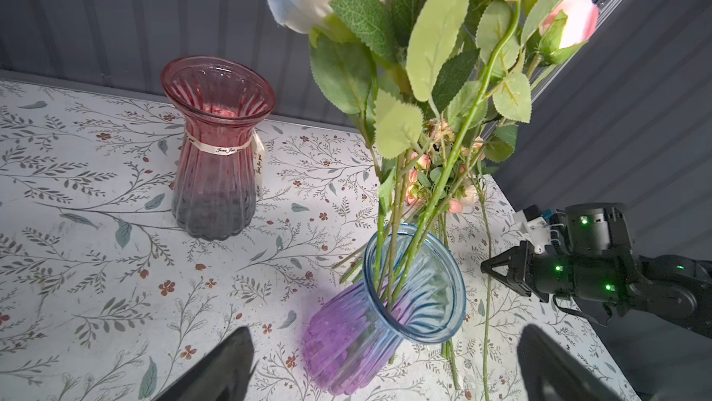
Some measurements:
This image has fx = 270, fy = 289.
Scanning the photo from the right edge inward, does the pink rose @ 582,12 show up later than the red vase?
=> no
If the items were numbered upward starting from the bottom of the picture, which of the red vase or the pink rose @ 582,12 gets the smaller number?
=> the red vase
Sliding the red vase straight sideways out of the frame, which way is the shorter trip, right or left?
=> left
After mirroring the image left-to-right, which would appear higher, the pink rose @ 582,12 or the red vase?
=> the pink rose
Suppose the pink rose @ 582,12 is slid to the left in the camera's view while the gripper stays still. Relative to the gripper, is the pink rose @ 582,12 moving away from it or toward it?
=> toward it
